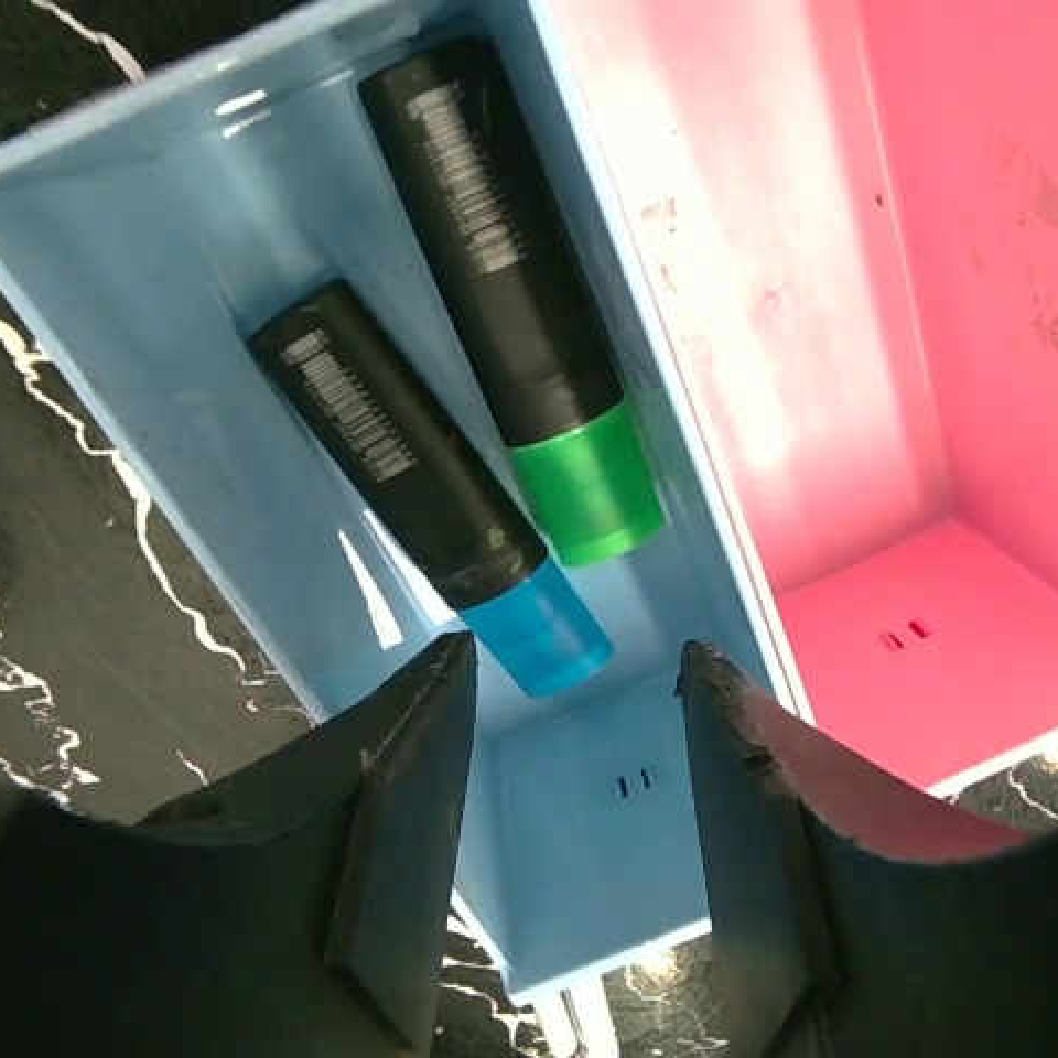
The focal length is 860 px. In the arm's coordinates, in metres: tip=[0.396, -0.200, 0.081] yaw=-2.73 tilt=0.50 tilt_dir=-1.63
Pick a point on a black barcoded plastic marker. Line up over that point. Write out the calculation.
Black barcoded plastic marker: at (444, 111)
Going straight down, the gripper lands at: (534, 541)
Gap right in the image ≈ -0.015 m
Gap up in the image ≈ 0.085 m
Image right, in the arm's axes = (cos(yaw), sin(yaw)) = (cos(-2.73), sin(-2.73)) = (-0.916, -0.400)
Image up, in the arm's axes = (-sin(yaw), cos(yaw)) = (0.400, -0.916)
Move = gap right × image right + gap up × image up = -0.015 × (-0.916, -0.400) + 0.085 × (0.400, -0.916) = (0.048, -0.072) m
Goal = tip + move = (0.396, -0.200) + (0.048, -0.072) = (0.444, -0.272) m
Length of the move = √(0.048² + (-0.072)²) = 0.087 m
Lined up before moving (within 0.02 m)? 0.087 ≥ 0.02, so no
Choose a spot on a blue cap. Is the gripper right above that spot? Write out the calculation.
Blue cap: at (536, 627)
Going straight down, the gripper lands at: (534, 541)
Gap right in the image ≈ -0.001 m
Gap up in the image ≈ -0.019 m
Image right, in the arm's axes = (cos(yaw), sin(yaw)) = (cos(-2.73), sin(-2.73)) = (-0.916, -0.400)
Image up, in the arm's axes = (-sin(yaw), cos(yaw)) = (0.400, -0.916)
Move = gap right × image right + gap up × image up = -0.001 × (-0.916, -0.400) + (-0.019) × (0.400, -0.916) = (-0.007, 0.018) m
Goal = tip + move = (0.396, -0.200) + (-0.007, 0.018) = (0.389, -0.182) m
Length of the move = √((-0.007)² + 0.018²) = 0.019 m
Lined up (within 0.02 m)? 0.019 < 0.02, so yes
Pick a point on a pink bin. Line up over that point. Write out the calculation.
Pink bin: at (869, 188)
Going straight down, the gripper lands at: (534, 541)
Gap right in the image ≈ 0.078 m
Gap up in the image ≈ 0.072 m
Image right, in the arm's axes = (cos(yaw), sin(yaw)) = (cos(-2.73), sin(-2.73)) = (-0.916, -0.400)
Image up, in the arm's axes = (-sin(yaw), cos(yaw)) = (0.400, -0.916)
Move = gap right × image right + gap up × image up = 0.078 × (-0.916, -0.400) + 0.072 × (0.400, -0.916) = (-0.043, -0.097) m
Goal = tip + move = (0.396, -0.200) + (-0.043, -0.097) = (0.353, -0.297) m
Length of the move = √((-0.043)² + (-0.097)²) = 0.106 m
Lined up before moving (within 0.02 m)? 0.106 ≥ 0.02, so no
